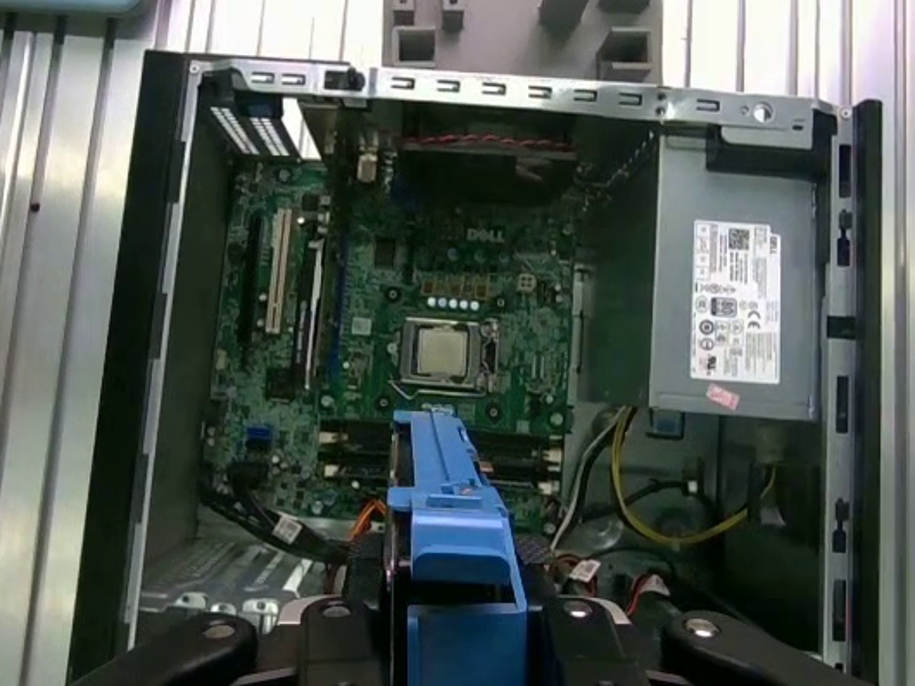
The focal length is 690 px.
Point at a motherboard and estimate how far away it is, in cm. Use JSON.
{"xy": [375, 301], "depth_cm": 48.3}
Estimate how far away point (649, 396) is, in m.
0.330
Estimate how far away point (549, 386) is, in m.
0.473
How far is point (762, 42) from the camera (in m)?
0.510
